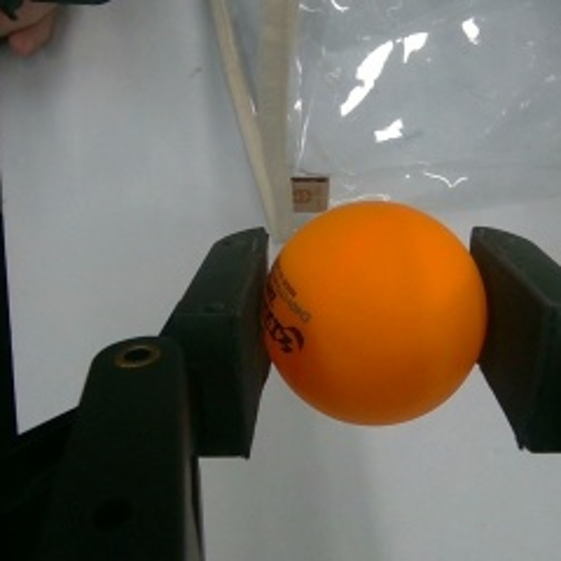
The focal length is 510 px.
open gripper how much for the orange ball at pixel 372,314?
Answer:
about 40 mm
Distance from the orange ball at pixel 372,314 to the small brown label at pixel 312,188?
Answer:
about 157 mm
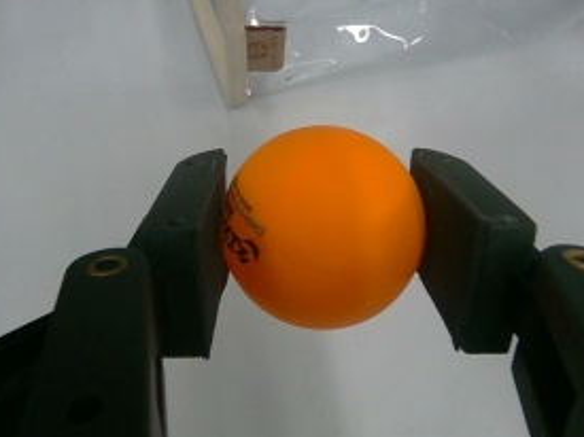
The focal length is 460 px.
Distance from the small brown label at pixel 266,37 to the orange ball at pixel 321,234?
Answer:
about 135 mm
